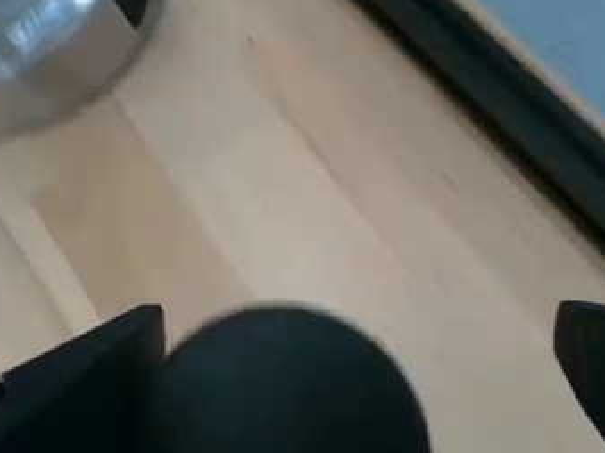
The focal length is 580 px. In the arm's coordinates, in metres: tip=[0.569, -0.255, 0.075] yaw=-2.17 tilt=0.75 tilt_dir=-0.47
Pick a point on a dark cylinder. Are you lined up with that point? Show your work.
Dark cylinder: pixel (275, 432)
Where the gripper would land if lowered straight down: (369, 329)
Offset right in the image ≈ -0.013 m
Offset up in the image ≈ -0.020 m
Image right, in the arm's axes = (cos(yaw), sin(yaw)) = (cos(-2.17), sin(-2.17)) = (-0.564, -0.826)
Image up, in the arm's axes = (-sin(yaw), cos(yaw)) = (0.826, -0.564)
Move = offset right × image right + offset up × image up = -0.013 × (-0.564, -0.826) + (-0.020) × (0.826, -0.564) = (-0.009, 0.022) m
New position = tip + move = (0.569, -0.255) + (-0.009, 0.022) = (0.560, -0.233) m
Length of the move = √((-0.009)² + 0.022²) = 0.024 m
Lined up (within 0.02 m)? 0.024 ≥ 0.02, so no
